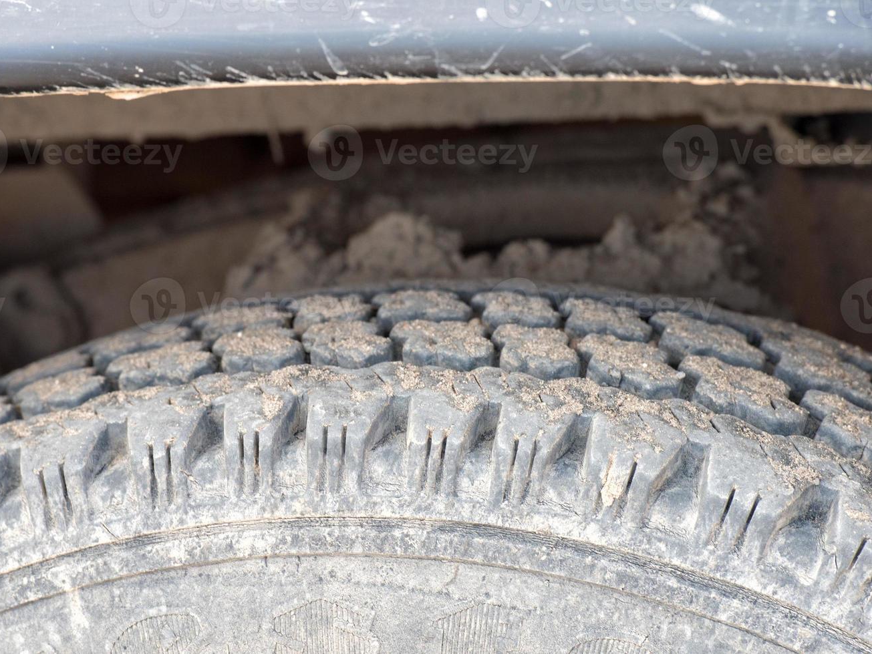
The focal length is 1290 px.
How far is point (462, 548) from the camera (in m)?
0.485
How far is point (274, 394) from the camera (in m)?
0.506
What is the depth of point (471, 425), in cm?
48.6
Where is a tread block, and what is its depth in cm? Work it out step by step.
Location: (748, 486)
Opposite edges: (741, 551), (755, 428)
Size in the image = sqrt((755 - 741)^2 + (551 - 428)^2) = 124 px
True size ≈ 4.5 cm
Distance from the camera = focal length * true size / size in the image = 1290 * 4.5 / 124 = 46.8 cm
